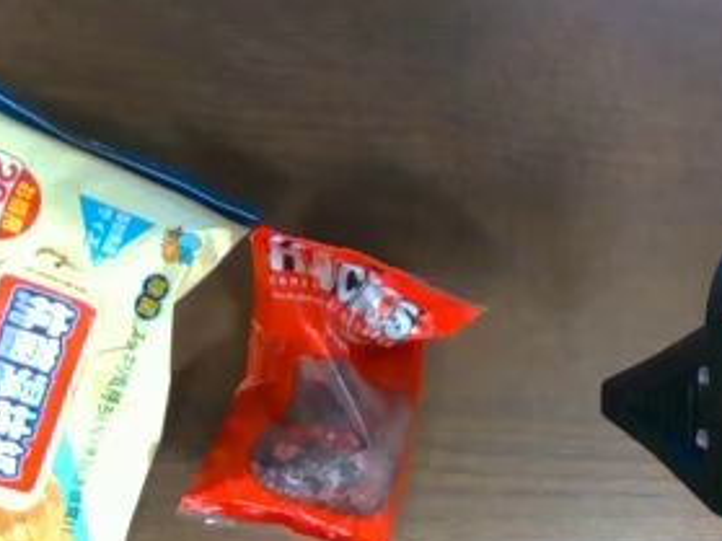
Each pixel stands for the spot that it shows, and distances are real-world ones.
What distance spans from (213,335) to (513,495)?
17.7 cm

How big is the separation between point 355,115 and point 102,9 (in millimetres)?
130

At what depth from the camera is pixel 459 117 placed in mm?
443

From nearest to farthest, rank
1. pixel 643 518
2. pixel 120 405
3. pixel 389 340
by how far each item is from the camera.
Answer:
pixel 120 405, pixel 389 340, pixel 643 518

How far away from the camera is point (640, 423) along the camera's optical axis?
32.9cm

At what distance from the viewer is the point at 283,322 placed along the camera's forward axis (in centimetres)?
36.4

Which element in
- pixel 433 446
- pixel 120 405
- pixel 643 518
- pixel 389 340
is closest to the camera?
pixel 120 405

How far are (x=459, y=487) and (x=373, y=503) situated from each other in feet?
0.223

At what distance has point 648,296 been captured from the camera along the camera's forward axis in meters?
0.470

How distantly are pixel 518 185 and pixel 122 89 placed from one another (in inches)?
8.13

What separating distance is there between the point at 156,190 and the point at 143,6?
9.7cm

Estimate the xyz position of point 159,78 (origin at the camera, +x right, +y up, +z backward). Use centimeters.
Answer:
(-9.6, 9.0, -39.7)

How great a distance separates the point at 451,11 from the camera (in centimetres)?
44.6

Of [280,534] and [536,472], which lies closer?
[280,534]

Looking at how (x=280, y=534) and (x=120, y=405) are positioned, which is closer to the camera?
(x=120, y=405)

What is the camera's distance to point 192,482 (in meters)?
0.387

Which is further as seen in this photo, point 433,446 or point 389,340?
point 433,446

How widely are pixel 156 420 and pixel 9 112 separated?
145 millimetres

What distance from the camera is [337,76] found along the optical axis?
1.393 feet

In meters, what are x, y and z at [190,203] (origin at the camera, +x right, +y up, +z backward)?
(-0.075, 0.029, -0.368)

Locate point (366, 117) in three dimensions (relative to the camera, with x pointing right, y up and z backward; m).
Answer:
(0.002, 0.076, -0.428)

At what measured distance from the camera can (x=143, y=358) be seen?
0.357 meters

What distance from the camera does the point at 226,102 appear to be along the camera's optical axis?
406 mm
